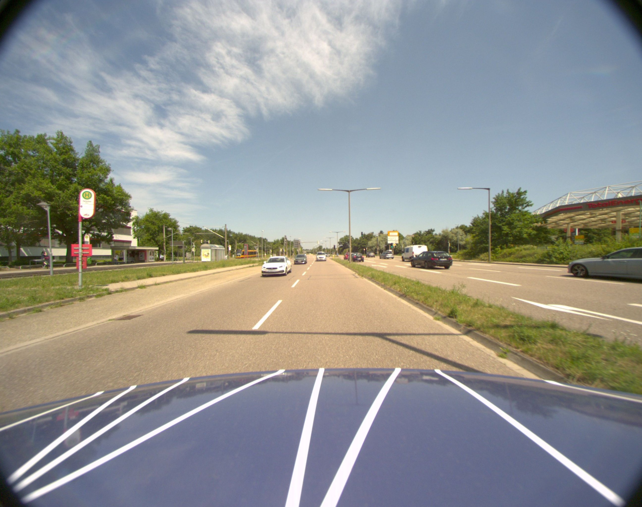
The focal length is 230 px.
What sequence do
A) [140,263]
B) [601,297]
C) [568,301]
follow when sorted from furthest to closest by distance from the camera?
1. [140,263]
2. [601,297]
3. [568,301]

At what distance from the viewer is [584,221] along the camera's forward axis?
31765mm

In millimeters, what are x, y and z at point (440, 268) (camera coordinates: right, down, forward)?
(8422, 889, 16118)

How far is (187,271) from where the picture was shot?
17945mm

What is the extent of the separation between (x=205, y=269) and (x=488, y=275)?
21.4 m

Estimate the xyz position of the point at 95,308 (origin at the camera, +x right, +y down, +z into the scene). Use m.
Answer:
(-7.54, 1.73, 7.50)

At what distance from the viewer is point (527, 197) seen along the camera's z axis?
2835cm

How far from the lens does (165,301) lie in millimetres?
8630

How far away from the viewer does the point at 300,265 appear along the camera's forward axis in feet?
101

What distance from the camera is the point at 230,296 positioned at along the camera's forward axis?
9411 millimetres

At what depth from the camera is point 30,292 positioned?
8.45 metres

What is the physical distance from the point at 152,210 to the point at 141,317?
48.1m

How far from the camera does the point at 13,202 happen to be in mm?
21035

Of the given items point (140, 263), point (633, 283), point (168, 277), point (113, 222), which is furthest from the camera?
point (140, 263)

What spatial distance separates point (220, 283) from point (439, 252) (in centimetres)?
8094

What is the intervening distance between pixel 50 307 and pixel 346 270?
17835 millimetres

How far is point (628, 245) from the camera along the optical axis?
15894mm

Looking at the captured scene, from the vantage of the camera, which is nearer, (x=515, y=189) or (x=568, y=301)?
(x=568, y=301)

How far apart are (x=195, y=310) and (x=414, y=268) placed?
18370 millimetres

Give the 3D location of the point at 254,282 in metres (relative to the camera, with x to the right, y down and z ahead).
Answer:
(-4.12, 1.64, 13.81)

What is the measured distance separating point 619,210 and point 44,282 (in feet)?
148

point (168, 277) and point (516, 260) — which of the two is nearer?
point (168, 277)

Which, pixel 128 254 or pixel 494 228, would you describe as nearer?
pixel 494 228
